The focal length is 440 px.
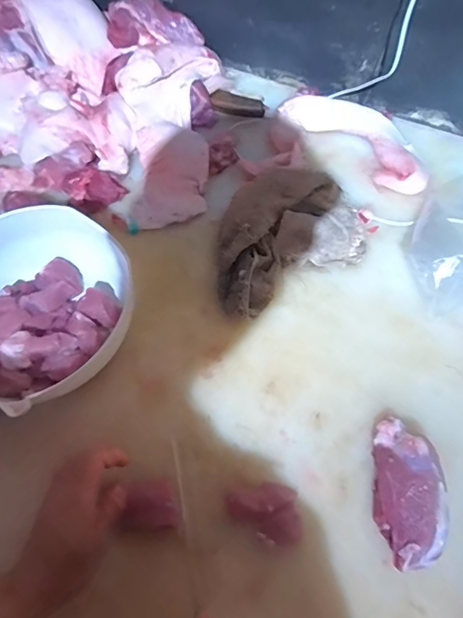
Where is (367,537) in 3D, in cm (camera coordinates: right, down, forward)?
(14.6, 24.7, 47.5)

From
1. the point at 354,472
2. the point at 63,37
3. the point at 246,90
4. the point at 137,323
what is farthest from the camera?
the point at 246,90

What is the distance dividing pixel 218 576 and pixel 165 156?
1.709 feet

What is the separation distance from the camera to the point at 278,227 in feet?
1.898

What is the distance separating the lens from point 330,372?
54.5 centimetres

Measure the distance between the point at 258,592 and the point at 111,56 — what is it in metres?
0.729

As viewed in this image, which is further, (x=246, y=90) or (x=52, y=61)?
(x=246, y=90)

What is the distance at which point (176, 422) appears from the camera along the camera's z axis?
52.6 centimetres

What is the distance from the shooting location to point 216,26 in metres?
0.674

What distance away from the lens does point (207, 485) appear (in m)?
0.506

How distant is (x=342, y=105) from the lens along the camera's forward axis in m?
0.687

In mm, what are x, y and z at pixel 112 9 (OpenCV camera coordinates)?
(-175, -439, 645)

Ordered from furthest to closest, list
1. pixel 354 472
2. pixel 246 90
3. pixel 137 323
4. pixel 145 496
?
pixel 246 90 > pixel 137 323 > pixel 354 472 > pixel 145 496

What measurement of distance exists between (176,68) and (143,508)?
0.596 metres

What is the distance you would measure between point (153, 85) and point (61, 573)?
24.23 inches

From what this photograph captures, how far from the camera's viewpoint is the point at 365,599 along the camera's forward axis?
1.492 ft

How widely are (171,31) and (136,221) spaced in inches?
12.60

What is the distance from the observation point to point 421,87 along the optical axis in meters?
0.655

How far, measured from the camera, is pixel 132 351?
548 mm

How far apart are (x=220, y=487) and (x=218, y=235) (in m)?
0.322

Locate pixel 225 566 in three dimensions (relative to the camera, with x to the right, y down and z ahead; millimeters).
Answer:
(-6, 267, 458)

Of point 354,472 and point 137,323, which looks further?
point 137,323

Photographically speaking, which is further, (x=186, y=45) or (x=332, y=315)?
(x=186, y=45)
